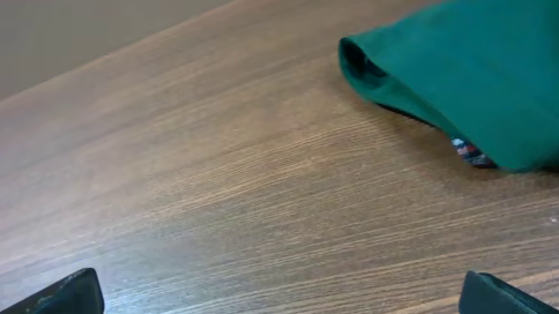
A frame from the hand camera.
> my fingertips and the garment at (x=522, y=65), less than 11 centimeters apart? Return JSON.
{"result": false}
